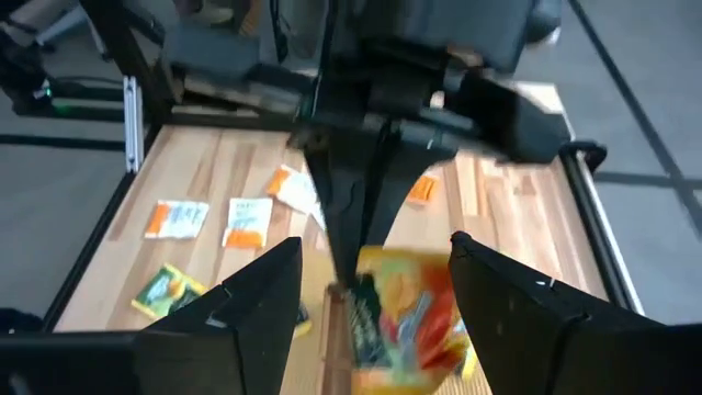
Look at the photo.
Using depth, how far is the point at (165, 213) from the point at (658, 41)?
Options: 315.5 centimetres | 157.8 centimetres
315.5 centimetres
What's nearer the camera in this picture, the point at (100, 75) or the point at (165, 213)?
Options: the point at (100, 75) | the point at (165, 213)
the point at (165, 213)
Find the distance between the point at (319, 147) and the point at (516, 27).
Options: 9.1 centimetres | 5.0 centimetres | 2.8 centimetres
9.1 centimetres
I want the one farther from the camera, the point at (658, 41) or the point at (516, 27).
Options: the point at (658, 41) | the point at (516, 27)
the point at (658, 41)
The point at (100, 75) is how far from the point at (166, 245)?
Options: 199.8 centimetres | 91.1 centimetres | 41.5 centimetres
199.8 centimetres
